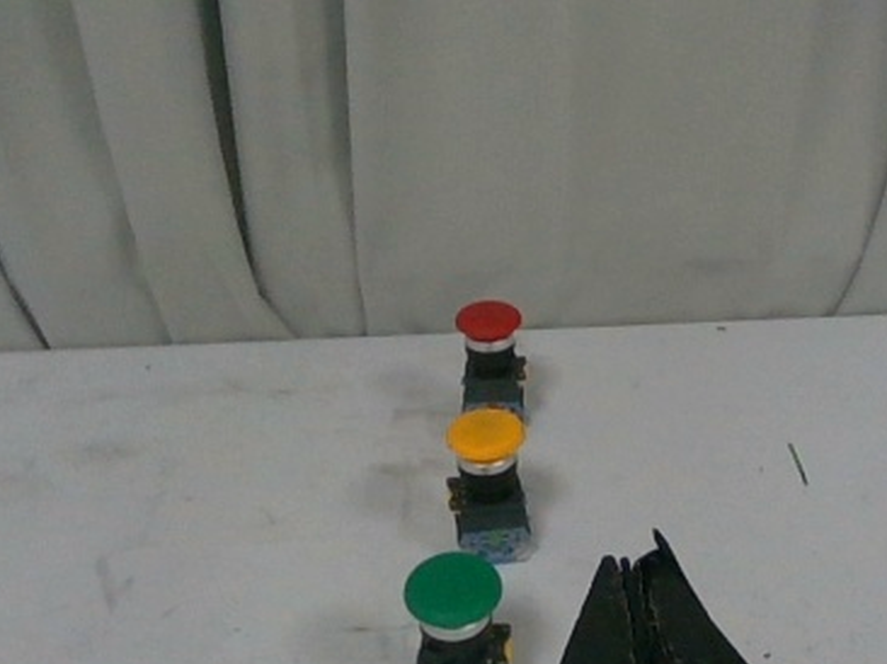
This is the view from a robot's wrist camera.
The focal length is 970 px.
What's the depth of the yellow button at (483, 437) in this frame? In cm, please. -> 45 cm.
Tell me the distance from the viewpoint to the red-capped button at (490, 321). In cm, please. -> 55 cm.
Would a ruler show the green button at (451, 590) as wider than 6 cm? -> No.
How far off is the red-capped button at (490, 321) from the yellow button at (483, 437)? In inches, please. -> 4 in.
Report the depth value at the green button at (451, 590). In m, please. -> 0.37 m.
